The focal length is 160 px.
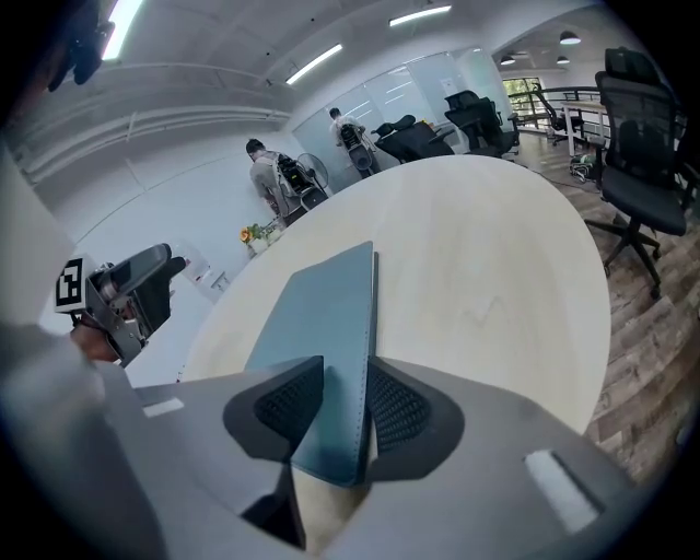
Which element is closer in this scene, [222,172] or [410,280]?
[410,280]

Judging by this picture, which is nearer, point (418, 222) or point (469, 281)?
point (469, 281)

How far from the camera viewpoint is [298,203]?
4.847ft

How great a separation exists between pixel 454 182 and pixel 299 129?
499.7 cm

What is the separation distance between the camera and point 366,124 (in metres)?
3.092

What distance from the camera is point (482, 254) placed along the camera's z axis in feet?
0.391

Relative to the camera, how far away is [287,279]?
307 millimetres

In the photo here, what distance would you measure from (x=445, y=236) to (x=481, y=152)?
181.9cm

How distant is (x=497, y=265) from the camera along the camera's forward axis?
10.5 centimetres

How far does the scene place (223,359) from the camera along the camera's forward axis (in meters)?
0.223

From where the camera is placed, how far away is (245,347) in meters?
0.213

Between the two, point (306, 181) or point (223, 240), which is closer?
point (306, 181)

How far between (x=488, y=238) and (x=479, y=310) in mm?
80

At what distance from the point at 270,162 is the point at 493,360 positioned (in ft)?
5.927

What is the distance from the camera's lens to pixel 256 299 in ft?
1.070

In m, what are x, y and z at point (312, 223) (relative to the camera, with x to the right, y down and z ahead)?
(-0.128, -0.186, 0.557)

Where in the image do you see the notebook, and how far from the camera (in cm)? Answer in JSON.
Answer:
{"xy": [323, 318], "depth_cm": 14.2}

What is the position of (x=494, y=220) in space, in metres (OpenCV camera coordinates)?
(0.154, -0.059, 0.135)
